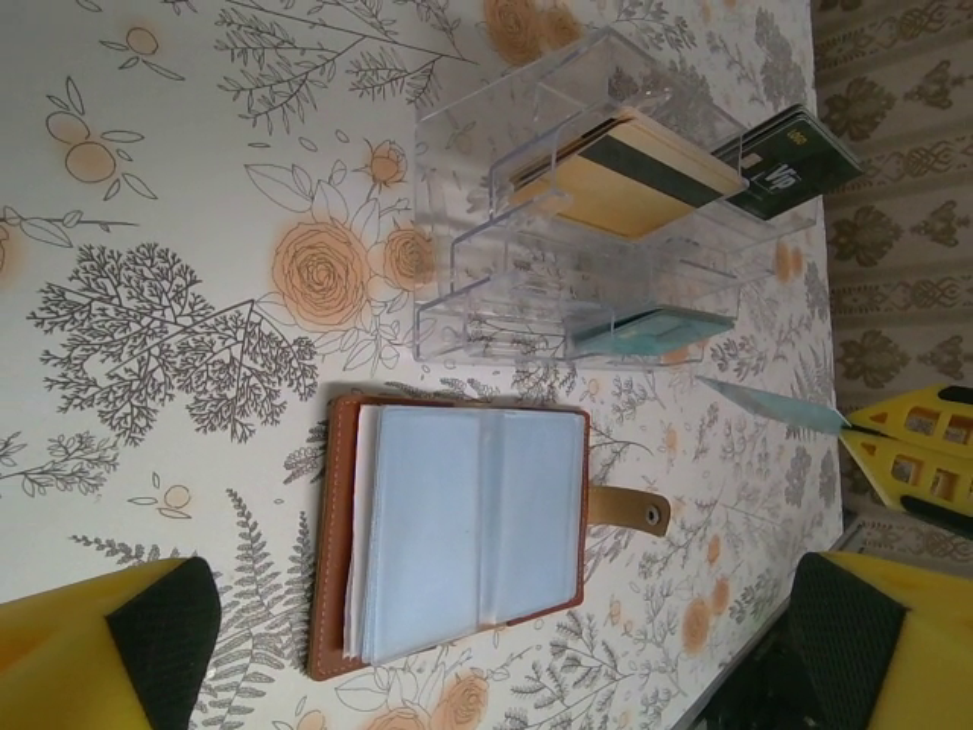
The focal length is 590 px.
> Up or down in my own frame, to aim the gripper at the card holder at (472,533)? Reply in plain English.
It's down in the gripper's frame.
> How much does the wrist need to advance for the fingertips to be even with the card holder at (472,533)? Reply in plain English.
Estimated 12.8 cm.
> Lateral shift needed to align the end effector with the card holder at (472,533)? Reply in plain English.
I'd say 1.1 cm left.
